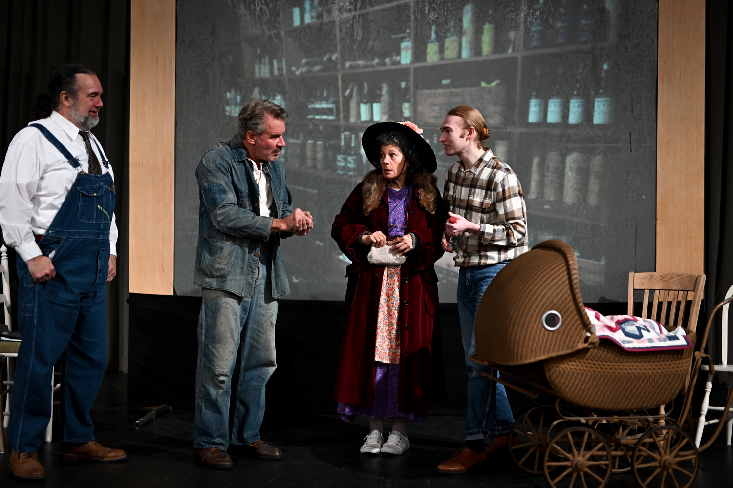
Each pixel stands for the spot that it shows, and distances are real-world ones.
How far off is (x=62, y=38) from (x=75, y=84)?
2344 mm

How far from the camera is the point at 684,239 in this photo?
177 inches

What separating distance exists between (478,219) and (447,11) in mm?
2039

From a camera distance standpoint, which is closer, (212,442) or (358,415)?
(212,442)

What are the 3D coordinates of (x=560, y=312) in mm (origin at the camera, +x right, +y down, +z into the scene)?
(741, 263, 2369)

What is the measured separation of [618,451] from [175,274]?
3.02 m

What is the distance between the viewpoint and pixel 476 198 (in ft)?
9.84

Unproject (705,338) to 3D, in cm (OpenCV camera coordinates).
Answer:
(160, 44, 291)

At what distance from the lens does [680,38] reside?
449 centimetres

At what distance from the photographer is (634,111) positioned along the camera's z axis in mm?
4473

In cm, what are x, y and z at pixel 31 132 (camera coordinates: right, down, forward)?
(-148, -49, 273)

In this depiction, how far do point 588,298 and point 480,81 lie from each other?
1729mm

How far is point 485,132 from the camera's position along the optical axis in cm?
305

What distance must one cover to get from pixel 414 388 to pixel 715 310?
4.81ft

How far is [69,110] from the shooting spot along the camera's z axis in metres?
2.85

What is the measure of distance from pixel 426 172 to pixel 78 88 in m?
1.70

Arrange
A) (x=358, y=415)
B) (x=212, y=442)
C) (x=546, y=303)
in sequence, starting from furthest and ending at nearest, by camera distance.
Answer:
(x=358, y=415)
(x=212, y=442)
(x=546, y=303)

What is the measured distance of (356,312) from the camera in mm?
3113

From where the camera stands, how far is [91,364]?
116 inches

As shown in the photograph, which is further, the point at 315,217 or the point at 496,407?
the point at 315,217

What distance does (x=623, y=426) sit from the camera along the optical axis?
3012 mm

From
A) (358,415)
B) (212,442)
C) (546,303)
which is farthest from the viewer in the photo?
(358,415)
